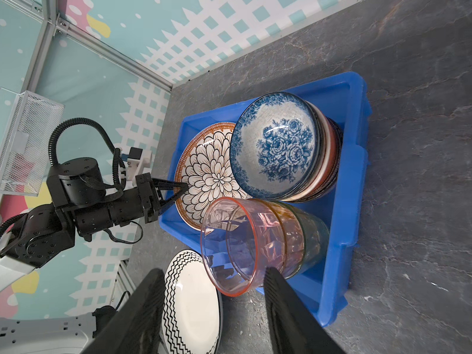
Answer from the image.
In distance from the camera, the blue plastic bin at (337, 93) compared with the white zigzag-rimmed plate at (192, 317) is closer.
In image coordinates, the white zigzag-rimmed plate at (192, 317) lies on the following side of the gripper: left.
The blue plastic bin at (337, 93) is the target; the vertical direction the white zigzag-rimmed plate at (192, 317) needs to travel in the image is up.
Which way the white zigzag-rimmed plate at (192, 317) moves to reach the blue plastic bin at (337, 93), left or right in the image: right.
